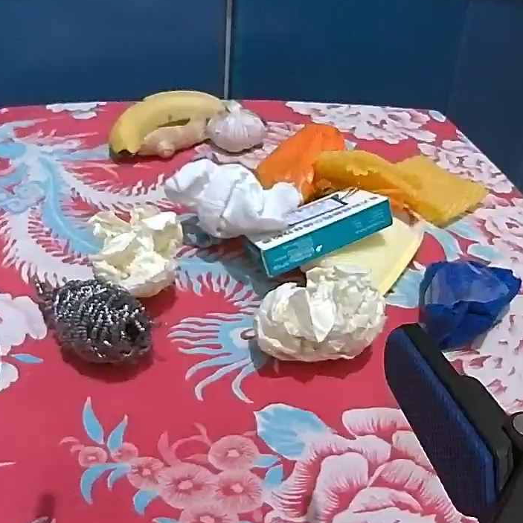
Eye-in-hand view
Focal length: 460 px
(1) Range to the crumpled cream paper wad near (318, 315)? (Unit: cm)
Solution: 20.9 centimeters
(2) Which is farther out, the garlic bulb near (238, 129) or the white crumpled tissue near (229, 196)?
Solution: the garlic bulb
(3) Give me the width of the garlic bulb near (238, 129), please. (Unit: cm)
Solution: 4.6 centimeters
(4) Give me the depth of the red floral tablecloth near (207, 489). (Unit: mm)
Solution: 173 millimeters
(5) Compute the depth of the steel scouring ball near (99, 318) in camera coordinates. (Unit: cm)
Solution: 21.3 centimeters
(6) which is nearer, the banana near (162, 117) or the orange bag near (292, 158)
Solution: the orange bag
